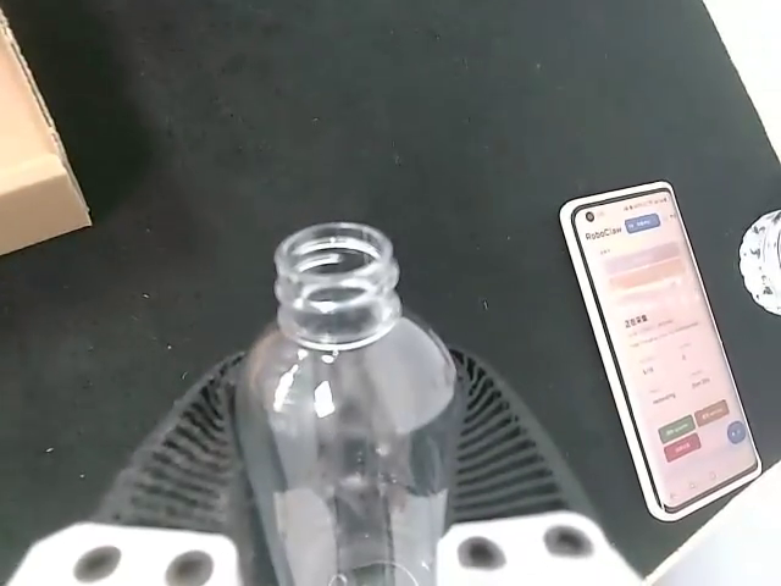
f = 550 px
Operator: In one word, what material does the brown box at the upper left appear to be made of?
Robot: Cardboard
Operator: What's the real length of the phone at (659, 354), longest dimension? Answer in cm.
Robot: 16.0 cm
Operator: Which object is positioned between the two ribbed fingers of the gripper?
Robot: A clear bottle
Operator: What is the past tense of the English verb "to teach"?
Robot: Taught
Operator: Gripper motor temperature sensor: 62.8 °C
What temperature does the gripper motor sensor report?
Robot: The gripper motor sensor reports a temperature of 62.8 °C.
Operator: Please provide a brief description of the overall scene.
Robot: A gripper with black ribbed fingers holds a clear, uncapped bottle above a dark surface. A smartphone with its screen lit lies to the right, and part of a brown box is visible at the upper left. A clear object is partly visible at the right edge.
